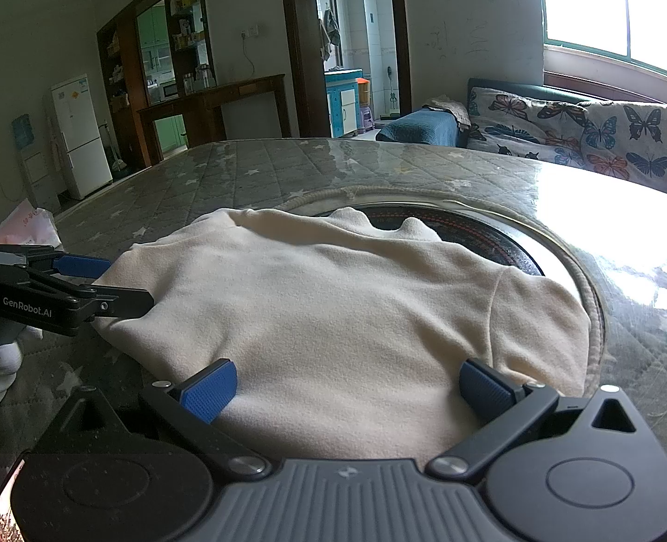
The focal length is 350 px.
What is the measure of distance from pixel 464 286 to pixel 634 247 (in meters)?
0.209

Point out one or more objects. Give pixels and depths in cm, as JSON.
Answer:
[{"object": "glossy round inset", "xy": [478, 229], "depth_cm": 28.3}, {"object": "cream fleece garment", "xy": [339, 303], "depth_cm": 19.2}]

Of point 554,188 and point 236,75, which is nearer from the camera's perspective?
point 554,188

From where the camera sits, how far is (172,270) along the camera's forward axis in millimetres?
229

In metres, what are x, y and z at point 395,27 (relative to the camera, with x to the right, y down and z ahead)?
(0.348, -1.456, 1.663)

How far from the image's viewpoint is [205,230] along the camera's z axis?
10.47 inches

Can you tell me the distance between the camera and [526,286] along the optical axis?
0.178m

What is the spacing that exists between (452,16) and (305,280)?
202.2cm

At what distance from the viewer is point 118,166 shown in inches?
146.20

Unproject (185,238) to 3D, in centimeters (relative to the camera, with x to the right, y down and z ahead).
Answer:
(-11.7, -2.7, 25.6)

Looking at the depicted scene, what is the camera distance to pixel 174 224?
360mm

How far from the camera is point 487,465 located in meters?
0.058

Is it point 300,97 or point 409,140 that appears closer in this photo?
point 409,140

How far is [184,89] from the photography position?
7.274 ft

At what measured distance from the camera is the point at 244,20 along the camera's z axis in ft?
6.881

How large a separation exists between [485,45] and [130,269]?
2.012 m

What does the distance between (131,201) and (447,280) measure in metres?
0.486

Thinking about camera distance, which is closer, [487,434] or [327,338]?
[487,434]
